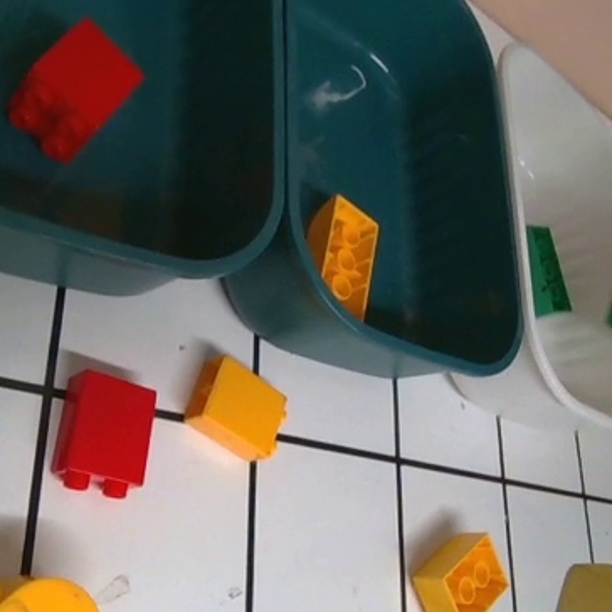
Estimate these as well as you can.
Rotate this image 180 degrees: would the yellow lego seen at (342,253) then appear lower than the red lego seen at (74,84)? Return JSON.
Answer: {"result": "no"}
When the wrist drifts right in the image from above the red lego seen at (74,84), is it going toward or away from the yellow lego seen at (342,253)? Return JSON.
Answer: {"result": "toward"}
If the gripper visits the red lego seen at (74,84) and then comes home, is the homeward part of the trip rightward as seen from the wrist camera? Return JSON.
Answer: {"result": "yes"}
